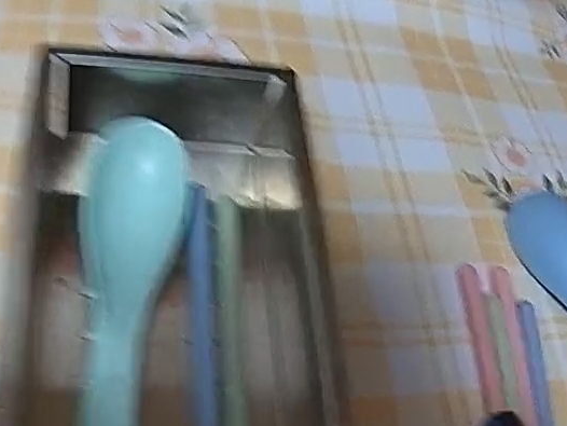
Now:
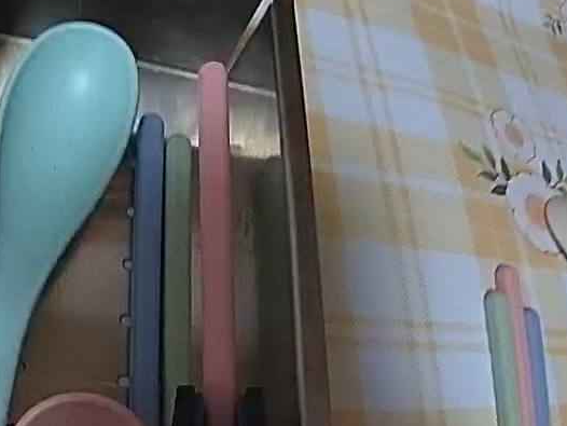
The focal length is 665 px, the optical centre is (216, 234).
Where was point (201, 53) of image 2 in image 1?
[233, 128]
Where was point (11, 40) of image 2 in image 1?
[83, 136]
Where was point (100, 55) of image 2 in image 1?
[156, 144]
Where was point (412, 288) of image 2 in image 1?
[428, 296]
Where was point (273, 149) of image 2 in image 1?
[295, 201]
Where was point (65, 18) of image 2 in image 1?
[121, 114]
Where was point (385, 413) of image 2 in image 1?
[412, 397]
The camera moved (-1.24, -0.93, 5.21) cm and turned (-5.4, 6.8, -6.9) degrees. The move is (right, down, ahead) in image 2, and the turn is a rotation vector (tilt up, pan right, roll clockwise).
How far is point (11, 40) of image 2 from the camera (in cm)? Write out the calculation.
Match in image 1: (83, 136)
Lens distortion: too large to triangulate
Depth by eye ≈ 19.2 cm
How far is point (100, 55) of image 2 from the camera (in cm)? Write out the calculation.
Match in image 1: (156, 144)
Lens distortion: too large to triangulate
Depth by eye ≈ 17.6 cm
